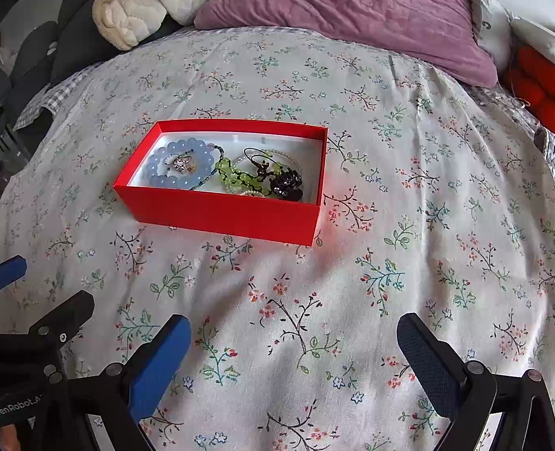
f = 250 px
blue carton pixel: Not in frame.
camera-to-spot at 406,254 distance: 20 centimeters.
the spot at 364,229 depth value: 22 centimeters.
